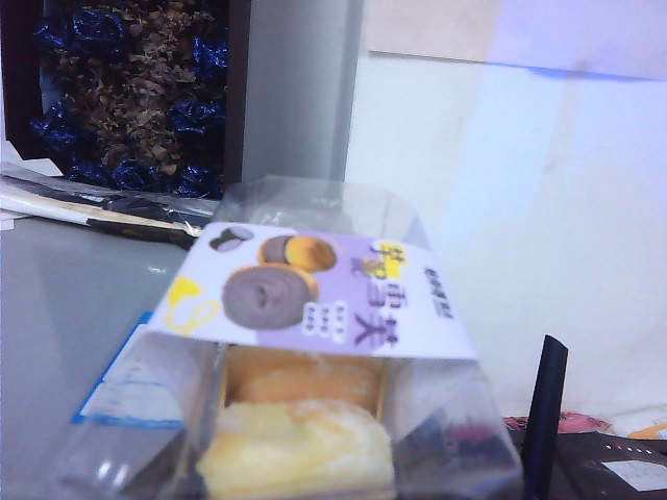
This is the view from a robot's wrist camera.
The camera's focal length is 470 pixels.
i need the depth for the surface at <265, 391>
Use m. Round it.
~0.09 m.
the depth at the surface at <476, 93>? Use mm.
~436 mm.
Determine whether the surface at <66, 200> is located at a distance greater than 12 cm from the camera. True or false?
True.
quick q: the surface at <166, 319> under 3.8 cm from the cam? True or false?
False.
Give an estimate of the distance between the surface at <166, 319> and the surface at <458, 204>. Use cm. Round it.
~42 cm.
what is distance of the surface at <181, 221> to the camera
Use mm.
~278 mm.
